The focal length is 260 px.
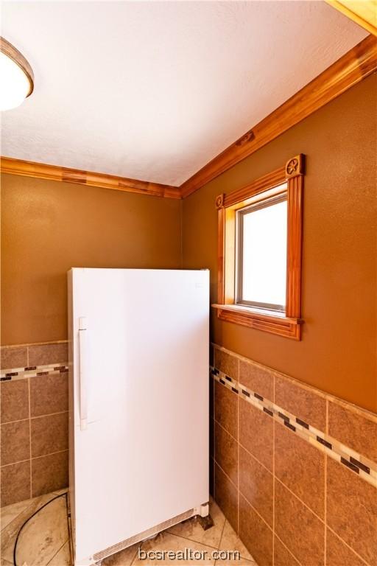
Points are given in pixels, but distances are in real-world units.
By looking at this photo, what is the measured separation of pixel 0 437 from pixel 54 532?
0.67 m

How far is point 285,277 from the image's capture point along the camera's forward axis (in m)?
1.40

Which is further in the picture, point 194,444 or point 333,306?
point 194,444

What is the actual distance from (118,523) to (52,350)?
43.5 inches

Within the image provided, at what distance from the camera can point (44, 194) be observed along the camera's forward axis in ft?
6.10

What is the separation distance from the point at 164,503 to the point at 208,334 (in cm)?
99

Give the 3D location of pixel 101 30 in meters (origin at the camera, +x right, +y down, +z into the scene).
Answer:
(-0.27, -0.77, 0.81)

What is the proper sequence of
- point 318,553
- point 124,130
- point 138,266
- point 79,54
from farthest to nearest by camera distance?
1. point 138,266
2. point 124,130
3. point 318,553
4. point 79,54

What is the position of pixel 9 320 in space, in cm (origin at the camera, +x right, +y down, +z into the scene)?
(-120, 25, 177)

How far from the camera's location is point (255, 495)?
55.6 inches

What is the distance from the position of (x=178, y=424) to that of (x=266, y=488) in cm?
55

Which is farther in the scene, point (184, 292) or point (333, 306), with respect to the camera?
point (184, 292)

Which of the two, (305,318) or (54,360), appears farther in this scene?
(54,360)

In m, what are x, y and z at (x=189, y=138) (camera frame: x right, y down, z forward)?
(0.01, -0.80, 1.47)

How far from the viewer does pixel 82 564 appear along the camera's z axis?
133 centimetres

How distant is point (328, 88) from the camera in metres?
0.99

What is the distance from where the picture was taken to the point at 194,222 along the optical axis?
2.10 m

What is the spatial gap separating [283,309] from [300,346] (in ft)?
0.93

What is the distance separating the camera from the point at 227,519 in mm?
1654

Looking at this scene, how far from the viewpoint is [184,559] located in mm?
1440

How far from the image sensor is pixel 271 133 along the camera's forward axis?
1282mm

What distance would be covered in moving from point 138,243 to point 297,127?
1380 mm

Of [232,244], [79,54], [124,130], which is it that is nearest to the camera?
[79,54]
